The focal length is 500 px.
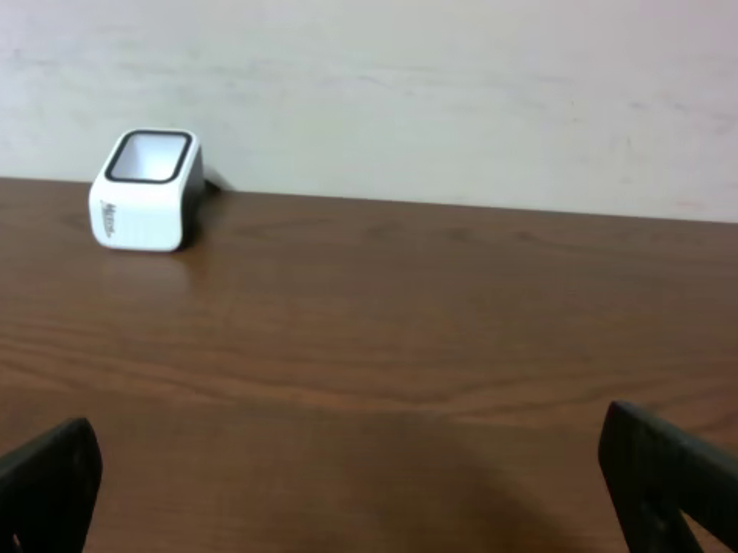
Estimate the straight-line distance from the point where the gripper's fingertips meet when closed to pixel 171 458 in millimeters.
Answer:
220

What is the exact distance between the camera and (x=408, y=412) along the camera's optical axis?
0.319m

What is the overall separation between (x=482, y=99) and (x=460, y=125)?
1.33 inches

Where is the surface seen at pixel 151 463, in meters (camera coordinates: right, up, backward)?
(-0.122, -0.104, -0.271)

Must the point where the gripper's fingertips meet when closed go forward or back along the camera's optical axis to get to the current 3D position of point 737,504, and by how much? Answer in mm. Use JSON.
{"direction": "back", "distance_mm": 28}

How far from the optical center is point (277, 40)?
0.498 meters

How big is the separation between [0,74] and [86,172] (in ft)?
0.426

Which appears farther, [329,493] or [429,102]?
[429,102]

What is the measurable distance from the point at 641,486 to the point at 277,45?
1.688 ft

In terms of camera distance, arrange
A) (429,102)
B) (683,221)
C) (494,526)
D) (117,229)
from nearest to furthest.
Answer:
(494,526)
(117,229)
(429,102)
(683,221)

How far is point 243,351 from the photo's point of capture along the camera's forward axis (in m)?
0.357

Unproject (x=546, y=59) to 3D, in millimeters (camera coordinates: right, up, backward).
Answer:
(178, 219, -511)

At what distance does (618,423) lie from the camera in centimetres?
9.3

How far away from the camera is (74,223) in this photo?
0.500 m

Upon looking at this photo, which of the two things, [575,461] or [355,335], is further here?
[355,335]

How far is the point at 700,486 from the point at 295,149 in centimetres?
53.4

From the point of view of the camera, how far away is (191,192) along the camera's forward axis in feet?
1.554

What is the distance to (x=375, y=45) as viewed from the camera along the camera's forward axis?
50.2 centimetres

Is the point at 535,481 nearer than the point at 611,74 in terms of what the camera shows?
Yes

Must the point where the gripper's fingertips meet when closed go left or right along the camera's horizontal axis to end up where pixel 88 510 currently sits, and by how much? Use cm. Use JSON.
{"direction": "left", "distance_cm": 4.6}

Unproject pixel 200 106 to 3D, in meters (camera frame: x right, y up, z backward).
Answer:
(-0.185, 0.186, -0.533)

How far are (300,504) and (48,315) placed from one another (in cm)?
25.7

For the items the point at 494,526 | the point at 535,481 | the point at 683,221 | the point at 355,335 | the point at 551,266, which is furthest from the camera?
the point at 683,221

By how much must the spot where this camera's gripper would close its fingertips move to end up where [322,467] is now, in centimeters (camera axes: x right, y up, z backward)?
(-2.1, -7.3, -18.4)

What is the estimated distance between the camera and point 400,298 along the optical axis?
427 millimetres

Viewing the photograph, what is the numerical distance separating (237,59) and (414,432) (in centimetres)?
41.2

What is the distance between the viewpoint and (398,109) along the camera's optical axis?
21.16 inches
